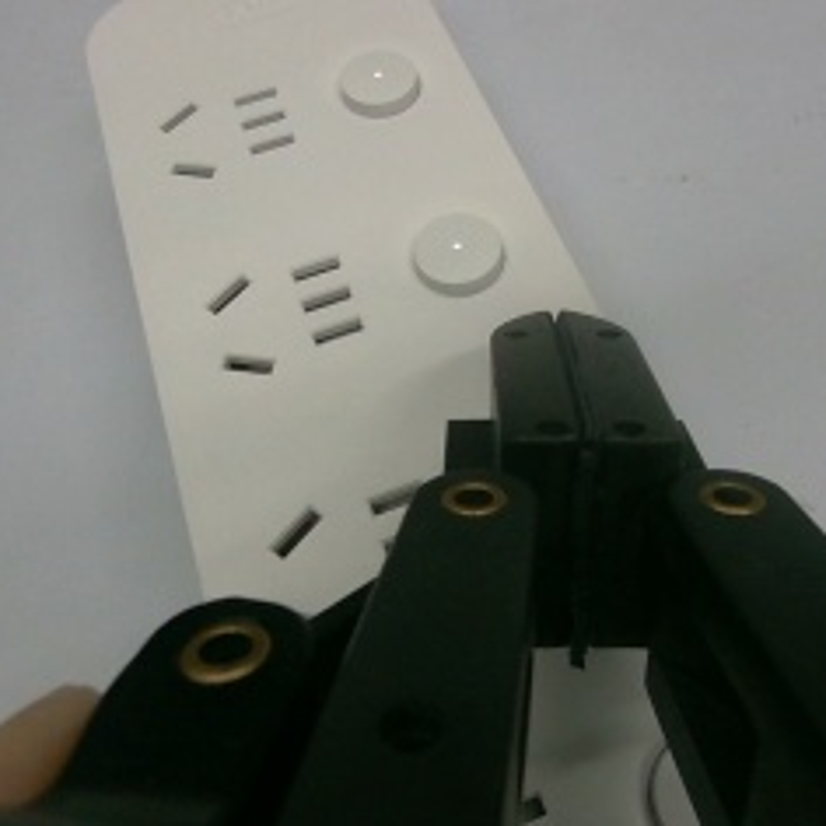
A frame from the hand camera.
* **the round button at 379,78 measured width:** 15 mm
